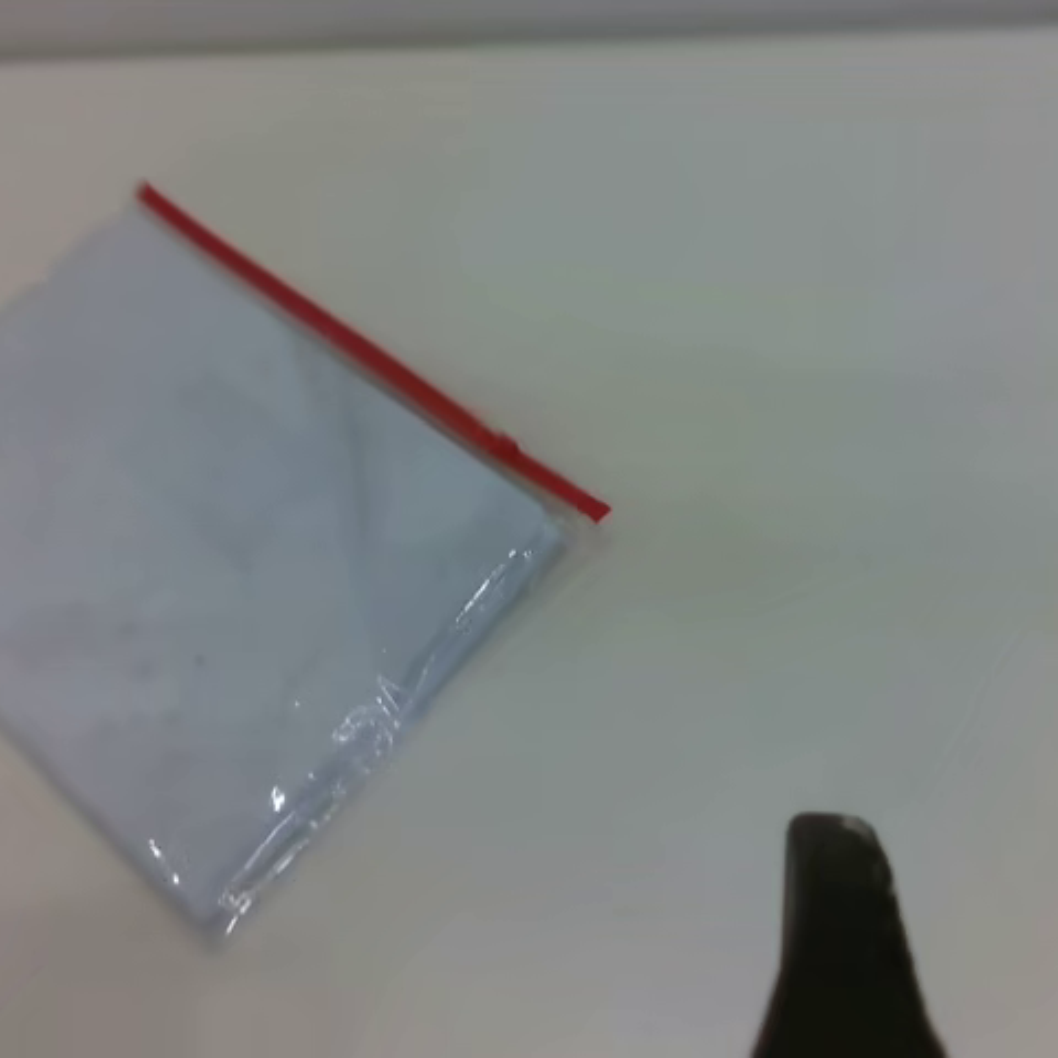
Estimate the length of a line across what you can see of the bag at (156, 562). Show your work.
True span ≈ 22.8 cm
Edges: (4, 729), (363, 337)
Apparent span = sqrt((363 - 4)^2 + (729 - 337)^2) = 532 px
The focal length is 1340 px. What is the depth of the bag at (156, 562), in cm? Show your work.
Distance from the camera = focal length * true span / apparent span = 1340 * 22.8 / 532 = 57.4 cm
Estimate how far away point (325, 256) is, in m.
0.650
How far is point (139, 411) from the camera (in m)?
0.616
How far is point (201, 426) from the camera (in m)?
0.610
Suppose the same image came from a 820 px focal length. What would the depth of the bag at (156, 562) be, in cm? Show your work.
Distance from the camera = focal length * true span / apparent span = 820 * 22.8 / 532 = 35.1 cm
